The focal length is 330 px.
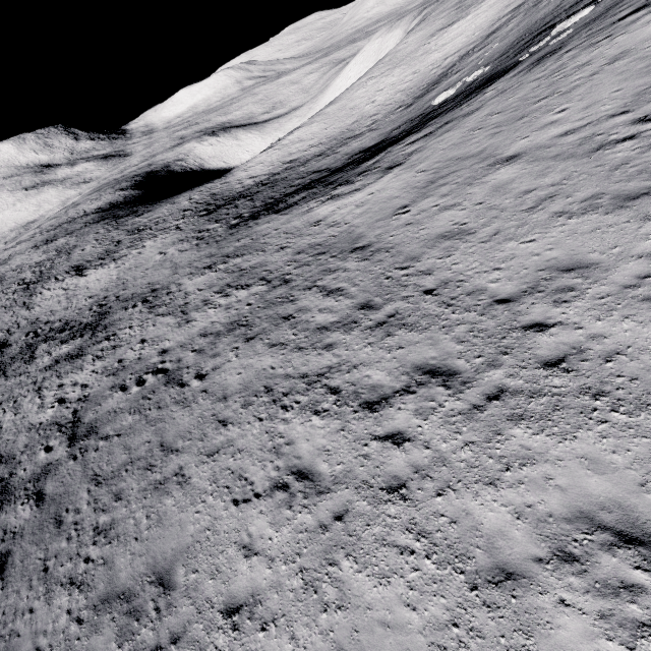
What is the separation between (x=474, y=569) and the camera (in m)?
5.25

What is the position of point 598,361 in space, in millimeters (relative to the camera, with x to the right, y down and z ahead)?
(5339, 706, 6363)

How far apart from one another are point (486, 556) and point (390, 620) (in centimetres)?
189

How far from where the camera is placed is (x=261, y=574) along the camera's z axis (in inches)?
266

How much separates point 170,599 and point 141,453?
17.6 ft

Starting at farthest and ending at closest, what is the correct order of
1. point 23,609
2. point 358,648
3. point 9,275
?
point 9,275, point 23,609, point 358,648

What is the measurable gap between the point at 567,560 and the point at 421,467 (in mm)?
2547

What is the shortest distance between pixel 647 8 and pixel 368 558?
77.5 feet

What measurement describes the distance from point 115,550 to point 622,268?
1460cm

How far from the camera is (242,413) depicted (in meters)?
10.5

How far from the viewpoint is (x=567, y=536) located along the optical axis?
16.3 ft

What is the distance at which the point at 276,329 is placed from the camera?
1320 cm

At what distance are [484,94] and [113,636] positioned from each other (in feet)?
91.4

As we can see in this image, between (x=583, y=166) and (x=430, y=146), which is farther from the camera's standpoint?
(x=430, y=146)

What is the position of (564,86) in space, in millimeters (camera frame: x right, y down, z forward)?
(10111, -10111, 13797)

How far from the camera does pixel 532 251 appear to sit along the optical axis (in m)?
9.02

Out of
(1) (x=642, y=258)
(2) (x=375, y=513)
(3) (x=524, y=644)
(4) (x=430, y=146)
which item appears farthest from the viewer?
(4) (x=430, y=146)

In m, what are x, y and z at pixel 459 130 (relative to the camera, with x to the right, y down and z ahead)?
(7.15, -10.41, 17.39)

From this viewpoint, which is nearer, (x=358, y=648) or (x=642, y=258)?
(x=358, y=648)

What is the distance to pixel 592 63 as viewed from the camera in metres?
13.7

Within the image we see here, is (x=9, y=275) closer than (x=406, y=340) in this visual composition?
No

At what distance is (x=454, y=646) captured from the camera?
4.77m

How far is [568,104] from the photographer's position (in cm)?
1274
